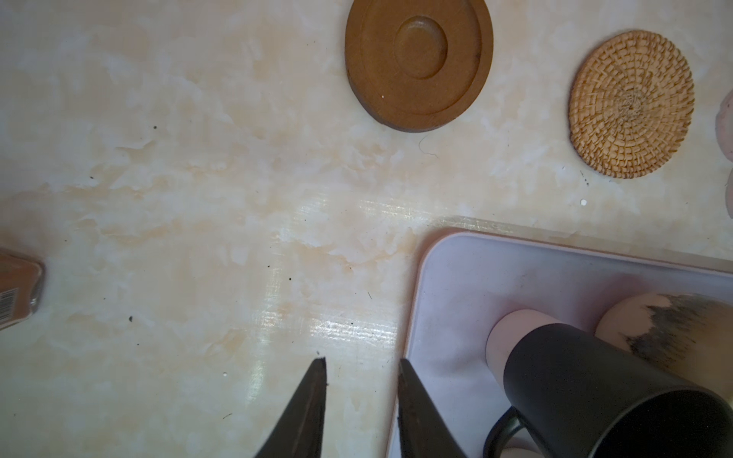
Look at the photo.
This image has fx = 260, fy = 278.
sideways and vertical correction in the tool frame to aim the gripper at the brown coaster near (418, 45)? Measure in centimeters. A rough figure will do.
Right 5 cm / up 11 cm

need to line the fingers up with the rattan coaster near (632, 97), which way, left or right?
Right

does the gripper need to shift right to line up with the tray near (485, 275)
Yes

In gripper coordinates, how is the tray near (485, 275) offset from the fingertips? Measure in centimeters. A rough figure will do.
Right 11 cm / down 5 cm / forward 11 cm

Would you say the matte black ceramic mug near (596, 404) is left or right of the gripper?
Right

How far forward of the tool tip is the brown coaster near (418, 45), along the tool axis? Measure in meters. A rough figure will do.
0.16 m

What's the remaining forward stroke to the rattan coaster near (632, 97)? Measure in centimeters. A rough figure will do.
16 cm

